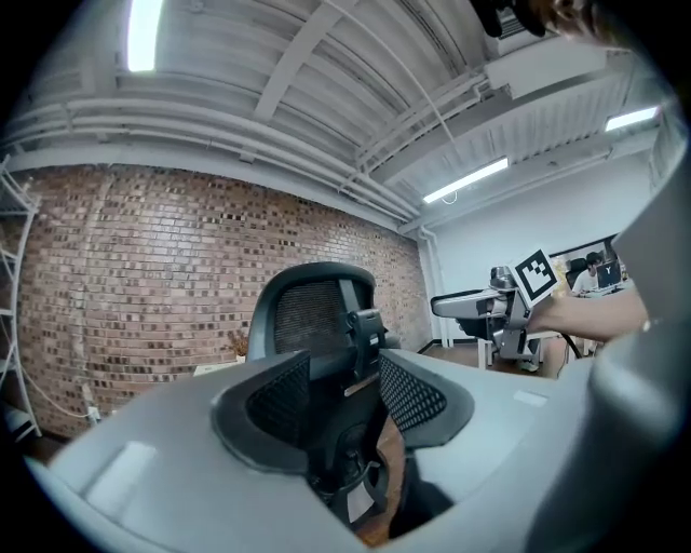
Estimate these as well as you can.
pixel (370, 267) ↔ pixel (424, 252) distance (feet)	6
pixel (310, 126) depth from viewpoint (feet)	5
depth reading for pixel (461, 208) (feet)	8
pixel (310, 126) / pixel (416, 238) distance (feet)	10
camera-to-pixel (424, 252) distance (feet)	11
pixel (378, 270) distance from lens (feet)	8
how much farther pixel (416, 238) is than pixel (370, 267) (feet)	4
